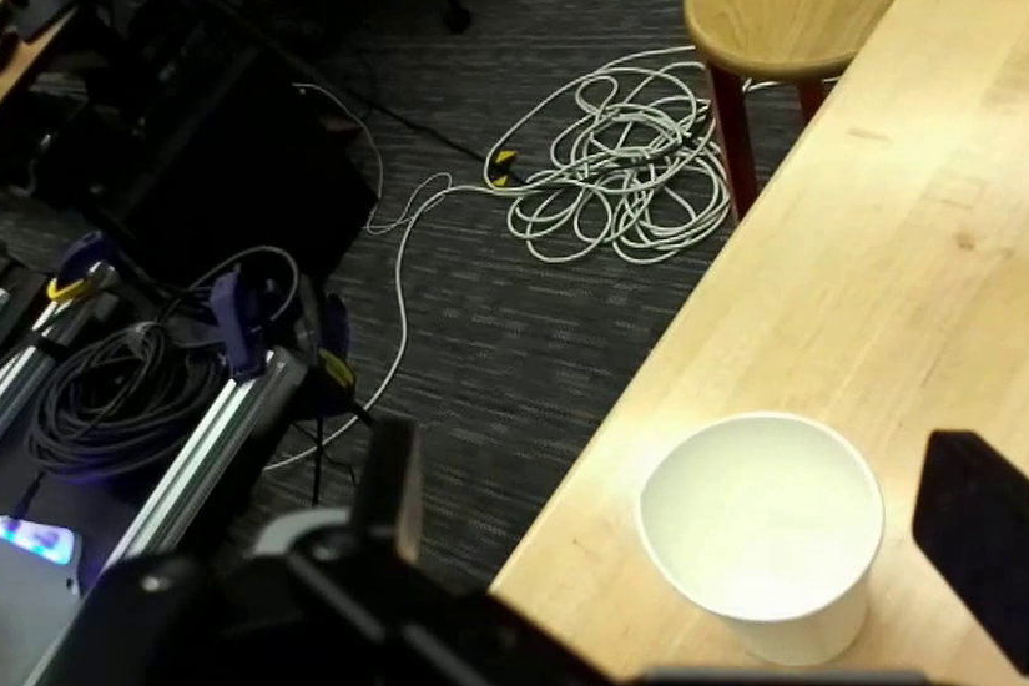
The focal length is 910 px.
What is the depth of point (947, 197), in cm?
45.9
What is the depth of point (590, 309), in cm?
189.5
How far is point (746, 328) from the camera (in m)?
0.463
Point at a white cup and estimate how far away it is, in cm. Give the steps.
Position in the image: (762, 495)
Opposite edges: (708, 610), (846, 441)
Size in the image = sqrt((846 - 708)^2 + (610 - 441)^2) = 218 px
True size: about 7.7 cm
Distance from the camera = focal length * true size / size in the image = 910 * 7.7 / 218 = 32.1 cm
